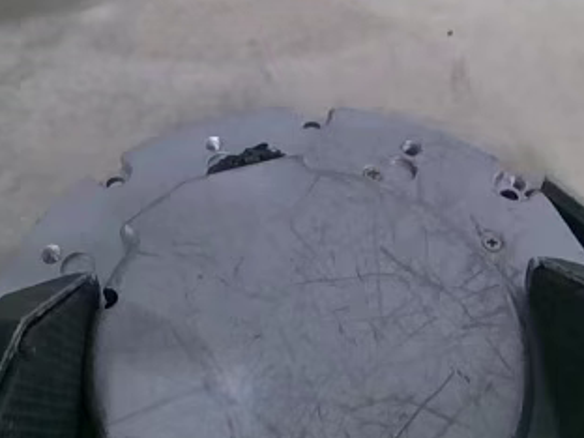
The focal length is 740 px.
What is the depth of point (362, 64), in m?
0.170
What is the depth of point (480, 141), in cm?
15.4
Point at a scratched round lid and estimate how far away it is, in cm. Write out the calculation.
Location: (307, 384)
Opposite edges: (92, 384), (525, 384)
Size in the image = 525 - 92 = 433 px
True size: about 5.4 cm
Depth = focal length * true size / size in the image = 740 * 5.4 / 433 = 9.2 cm
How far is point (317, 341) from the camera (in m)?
0.096
